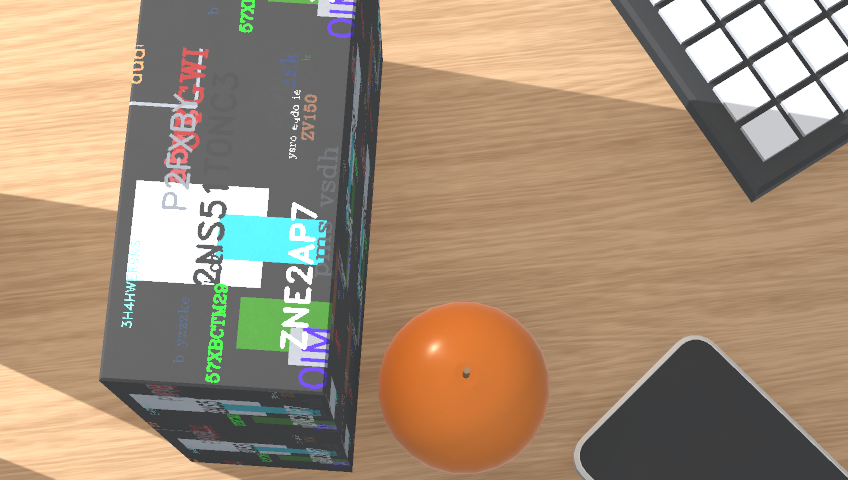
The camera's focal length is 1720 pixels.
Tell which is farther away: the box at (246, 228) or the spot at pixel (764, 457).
The spot at pixel (764, 457).

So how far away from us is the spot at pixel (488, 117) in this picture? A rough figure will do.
685 mm.

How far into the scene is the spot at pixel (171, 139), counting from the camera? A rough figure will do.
478 mm.

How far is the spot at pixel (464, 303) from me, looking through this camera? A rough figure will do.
625 mm.

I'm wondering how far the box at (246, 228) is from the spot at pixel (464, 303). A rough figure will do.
168 mm.

